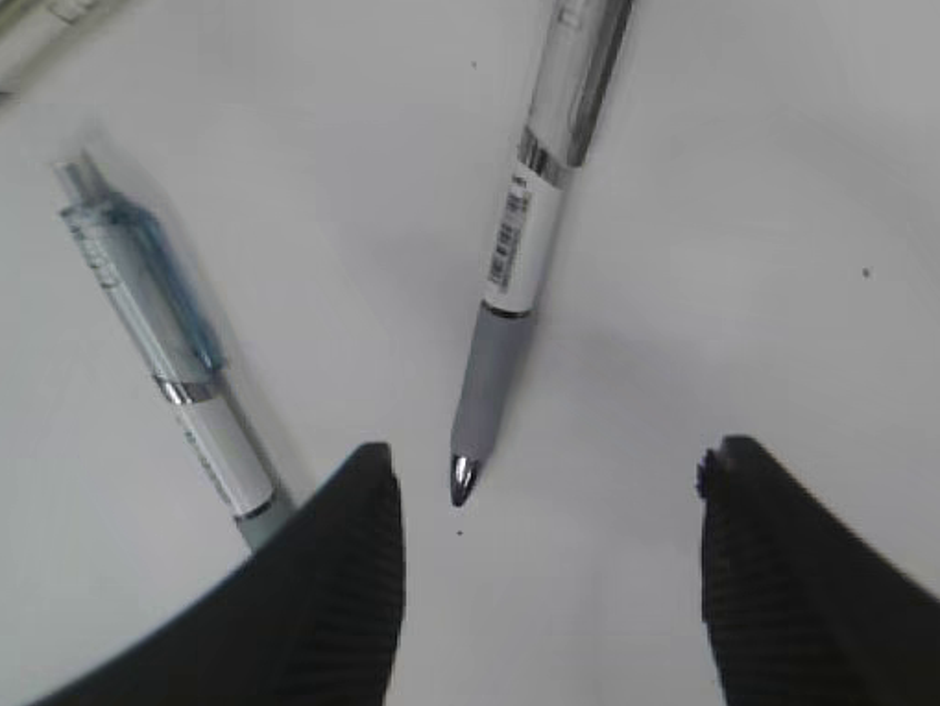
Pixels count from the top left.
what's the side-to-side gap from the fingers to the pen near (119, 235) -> 95 mm to the left to line up with the pen near (119, 235).
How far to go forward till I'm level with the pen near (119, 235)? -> I'd say 95 mm.
